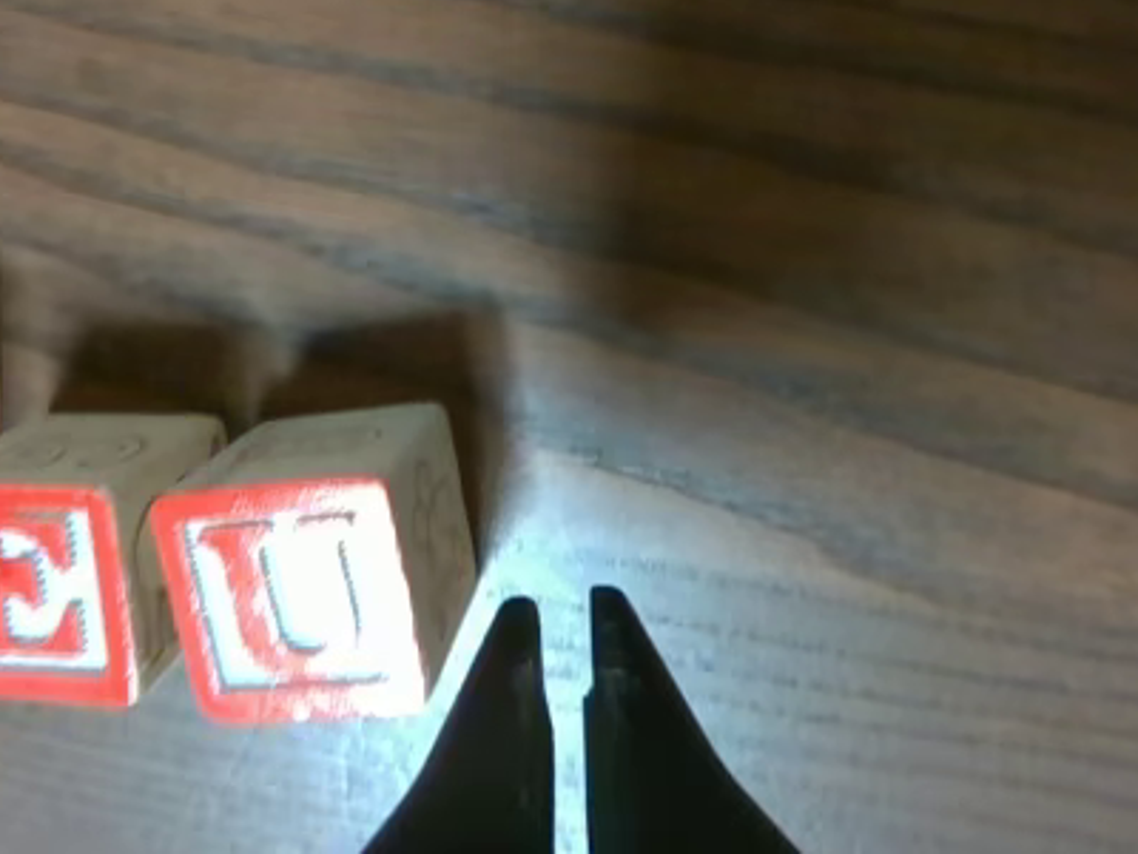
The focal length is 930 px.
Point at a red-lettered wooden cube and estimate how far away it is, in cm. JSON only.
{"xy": [311, 530], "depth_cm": 10.8}
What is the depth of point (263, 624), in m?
0.110
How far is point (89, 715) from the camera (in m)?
0.153
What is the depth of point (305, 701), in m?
0.112
